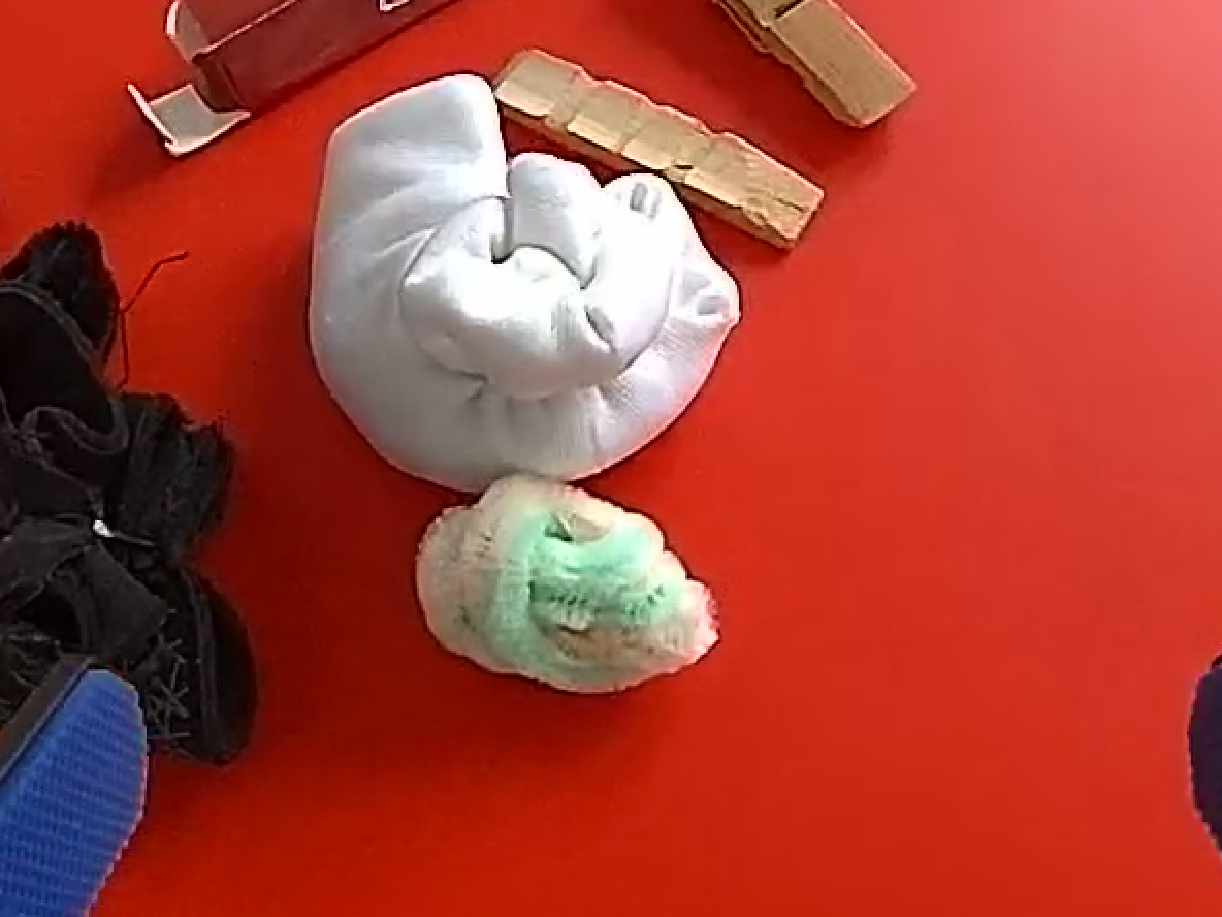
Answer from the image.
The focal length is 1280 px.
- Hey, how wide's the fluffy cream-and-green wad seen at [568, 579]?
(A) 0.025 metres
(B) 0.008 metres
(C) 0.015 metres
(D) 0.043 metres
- (A) 0.025 metres
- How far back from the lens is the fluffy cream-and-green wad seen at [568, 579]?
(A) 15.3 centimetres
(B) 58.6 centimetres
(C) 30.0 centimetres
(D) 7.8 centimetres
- (A) 15.3 centimetres
